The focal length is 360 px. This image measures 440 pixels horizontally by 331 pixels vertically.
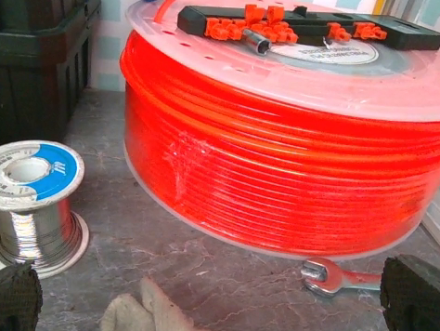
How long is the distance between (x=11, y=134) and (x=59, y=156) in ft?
0.353

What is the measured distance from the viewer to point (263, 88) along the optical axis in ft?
0.672

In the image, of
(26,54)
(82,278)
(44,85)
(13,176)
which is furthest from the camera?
(44,85)

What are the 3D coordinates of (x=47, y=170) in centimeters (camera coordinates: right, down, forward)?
(-10.3, 0.3, 20.7)

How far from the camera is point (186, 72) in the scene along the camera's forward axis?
22.1 centimetres

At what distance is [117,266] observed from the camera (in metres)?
0.235

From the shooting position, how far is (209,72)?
21.1 cm

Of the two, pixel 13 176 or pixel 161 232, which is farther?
pixel 161 232

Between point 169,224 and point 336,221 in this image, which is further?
point 169,224

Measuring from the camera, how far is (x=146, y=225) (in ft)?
0.882

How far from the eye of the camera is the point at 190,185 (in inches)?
9.97

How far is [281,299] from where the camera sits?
0.238m

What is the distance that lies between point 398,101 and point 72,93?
0.290 metres

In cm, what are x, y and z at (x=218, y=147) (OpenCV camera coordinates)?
(-0.1, -1.2, 22.9)

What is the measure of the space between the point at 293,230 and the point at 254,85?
4.17 inches

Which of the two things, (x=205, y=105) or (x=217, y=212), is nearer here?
(x=205, y=105)

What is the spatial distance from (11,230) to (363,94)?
0.732 feet

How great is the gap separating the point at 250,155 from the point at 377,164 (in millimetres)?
79

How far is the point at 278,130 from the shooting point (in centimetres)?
21.5

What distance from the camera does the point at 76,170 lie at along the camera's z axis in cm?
21.3

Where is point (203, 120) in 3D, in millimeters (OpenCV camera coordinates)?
(-10, -28, 226)

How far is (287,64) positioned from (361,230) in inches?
5.04

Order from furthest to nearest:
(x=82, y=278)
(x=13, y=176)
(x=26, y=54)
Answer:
(x=26, y=54) → (x=82, y=278) → (x=13, y=176)
